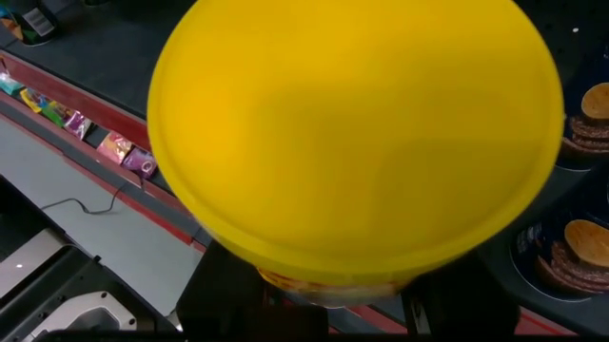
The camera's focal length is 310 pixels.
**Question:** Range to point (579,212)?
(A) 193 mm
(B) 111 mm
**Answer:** (A) 193 mm

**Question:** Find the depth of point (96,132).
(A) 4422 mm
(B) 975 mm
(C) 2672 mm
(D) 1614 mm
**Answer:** (B) 975 mm

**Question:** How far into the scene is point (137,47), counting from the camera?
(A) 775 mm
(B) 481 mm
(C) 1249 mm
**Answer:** (B) 481 mm

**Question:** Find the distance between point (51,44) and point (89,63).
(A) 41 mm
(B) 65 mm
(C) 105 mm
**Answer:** (C) 105 mm

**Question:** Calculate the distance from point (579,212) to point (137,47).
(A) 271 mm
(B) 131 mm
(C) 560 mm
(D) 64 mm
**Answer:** (C) 560 mm

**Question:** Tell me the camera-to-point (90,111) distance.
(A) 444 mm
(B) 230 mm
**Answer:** (A) 444 mm

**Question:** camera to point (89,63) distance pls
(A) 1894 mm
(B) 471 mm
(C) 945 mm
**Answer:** (B) 471 mm

